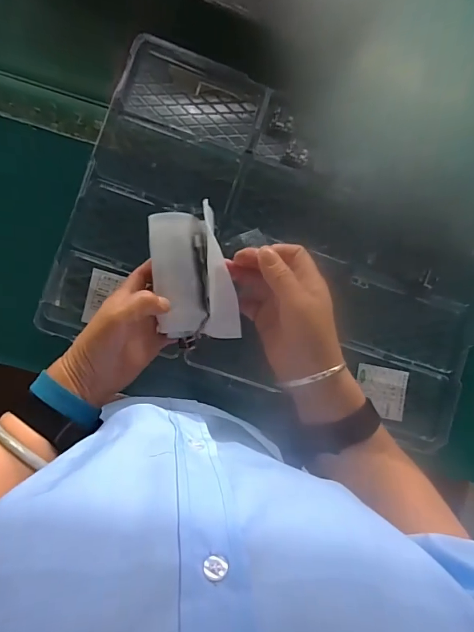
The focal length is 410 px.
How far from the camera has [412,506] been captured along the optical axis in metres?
0.332

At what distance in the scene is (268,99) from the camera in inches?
21.63

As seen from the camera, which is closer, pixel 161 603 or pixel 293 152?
pixel 161 603

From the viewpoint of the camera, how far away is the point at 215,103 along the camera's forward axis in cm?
55.3

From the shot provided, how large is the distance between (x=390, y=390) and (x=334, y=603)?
0.415 m

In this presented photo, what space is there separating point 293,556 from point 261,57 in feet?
3.294

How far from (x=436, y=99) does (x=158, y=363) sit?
0.749 m

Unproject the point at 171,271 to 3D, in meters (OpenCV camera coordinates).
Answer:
(-0.062, -0.042, 0.380)

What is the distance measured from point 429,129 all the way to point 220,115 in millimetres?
509

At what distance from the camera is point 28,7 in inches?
23.27

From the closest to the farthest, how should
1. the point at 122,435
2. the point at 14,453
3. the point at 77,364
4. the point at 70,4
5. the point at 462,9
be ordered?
1. the point at 122,435
2. the point at 14,453
3. the point at 77,364
4. the point at 70,4
5. the point at 462,9

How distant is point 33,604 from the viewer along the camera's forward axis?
6.29 inches

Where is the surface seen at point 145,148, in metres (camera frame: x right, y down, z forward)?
(-0.121, -0.219, 0.535)

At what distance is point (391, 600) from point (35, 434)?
0.267m

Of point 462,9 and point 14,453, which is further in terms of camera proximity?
point 462,9

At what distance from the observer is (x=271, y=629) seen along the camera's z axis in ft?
0.529

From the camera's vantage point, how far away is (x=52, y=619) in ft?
0.509

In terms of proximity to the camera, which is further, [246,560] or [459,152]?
[459,152]

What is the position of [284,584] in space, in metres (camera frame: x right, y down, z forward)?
(0.021, 0.122, 0.182)

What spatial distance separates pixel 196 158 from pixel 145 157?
6.7cm

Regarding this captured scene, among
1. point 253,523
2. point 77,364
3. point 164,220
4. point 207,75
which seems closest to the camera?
point 253,523

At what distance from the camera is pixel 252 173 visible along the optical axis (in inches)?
21.54

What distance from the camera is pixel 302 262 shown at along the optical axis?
35.8cm
